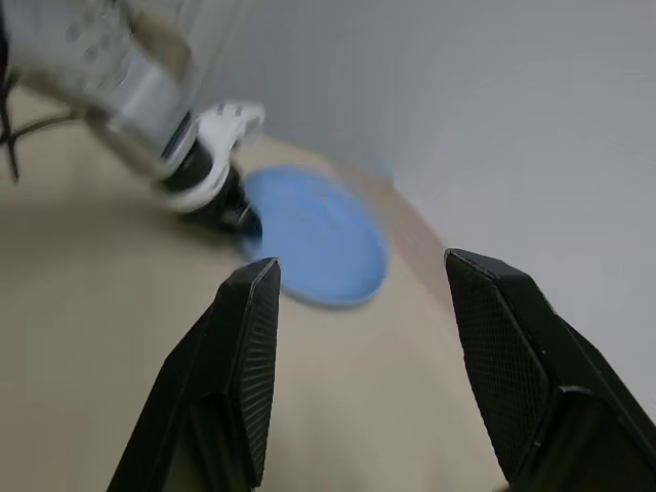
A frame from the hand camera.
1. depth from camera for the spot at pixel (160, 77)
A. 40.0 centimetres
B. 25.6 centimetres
B
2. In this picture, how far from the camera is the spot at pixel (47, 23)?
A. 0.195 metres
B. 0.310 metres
A
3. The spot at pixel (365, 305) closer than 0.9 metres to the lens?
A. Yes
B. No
A
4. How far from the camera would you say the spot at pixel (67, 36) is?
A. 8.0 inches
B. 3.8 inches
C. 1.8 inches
A
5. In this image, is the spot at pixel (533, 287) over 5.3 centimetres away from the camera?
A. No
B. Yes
B
